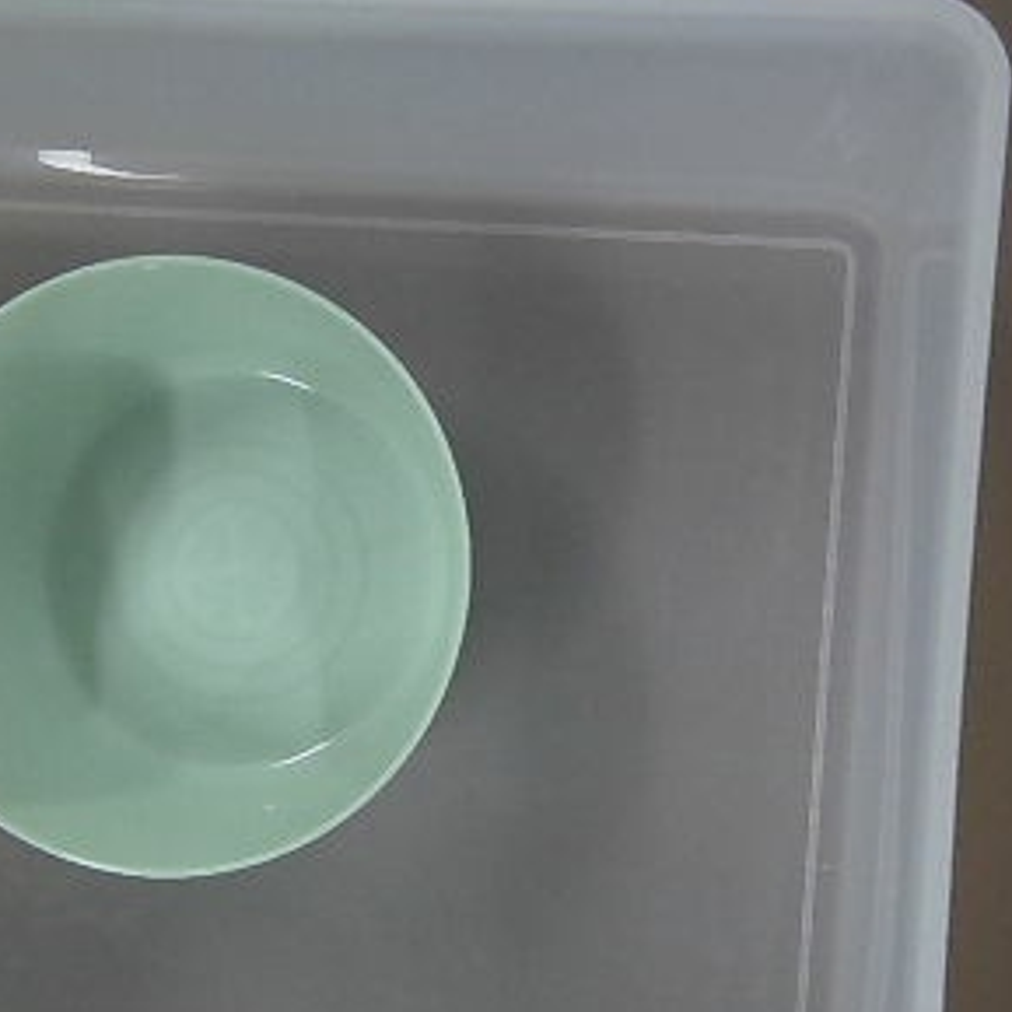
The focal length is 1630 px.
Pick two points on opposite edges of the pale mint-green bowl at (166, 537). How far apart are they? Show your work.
True span: about 11.8 cm
Edges: (169, 257), (169, 873)
Apparent span = 873 - 257 = 616 px
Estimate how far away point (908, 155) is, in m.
0.300
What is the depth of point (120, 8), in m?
0.264
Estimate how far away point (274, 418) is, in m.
0.355
